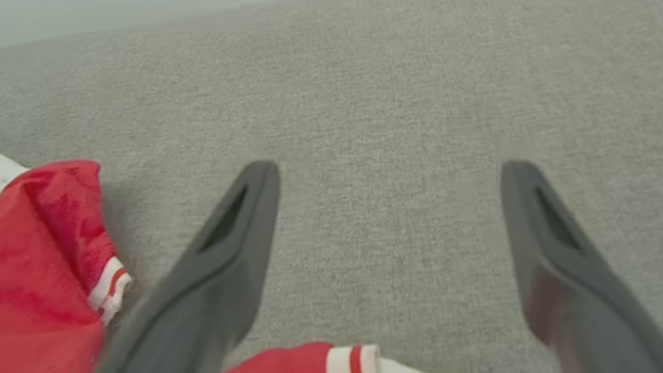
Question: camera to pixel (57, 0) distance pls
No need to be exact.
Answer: About 25 in.

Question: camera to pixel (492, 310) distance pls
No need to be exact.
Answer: About 8 in.

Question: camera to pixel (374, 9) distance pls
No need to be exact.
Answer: About 15 in.

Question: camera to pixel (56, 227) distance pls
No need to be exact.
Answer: About 10 in.

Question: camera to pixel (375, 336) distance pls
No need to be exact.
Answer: About 8 in.

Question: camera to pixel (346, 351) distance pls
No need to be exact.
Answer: About 7 in.

